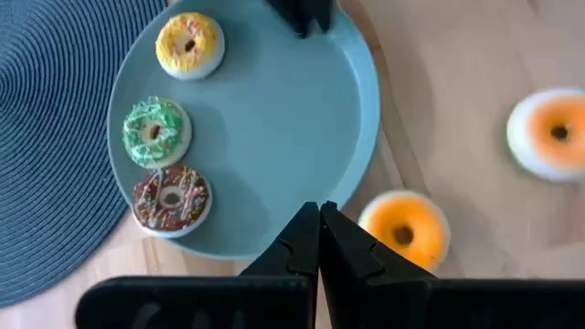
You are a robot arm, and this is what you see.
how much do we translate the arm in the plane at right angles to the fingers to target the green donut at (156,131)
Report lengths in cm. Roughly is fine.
11 cm left and 1 cm up

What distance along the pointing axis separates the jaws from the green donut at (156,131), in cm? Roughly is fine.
11 cm

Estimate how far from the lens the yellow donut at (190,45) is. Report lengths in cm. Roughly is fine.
21 cm

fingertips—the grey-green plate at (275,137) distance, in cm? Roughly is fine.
10 cm

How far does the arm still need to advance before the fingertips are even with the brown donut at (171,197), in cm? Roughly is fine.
8 cm

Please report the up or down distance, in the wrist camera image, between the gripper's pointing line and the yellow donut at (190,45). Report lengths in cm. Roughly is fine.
7 cm up

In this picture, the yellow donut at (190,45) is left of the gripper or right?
left

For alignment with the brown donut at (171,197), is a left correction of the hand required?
yes

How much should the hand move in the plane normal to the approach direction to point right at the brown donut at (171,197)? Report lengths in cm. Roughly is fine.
9 cm left and 3 cm down

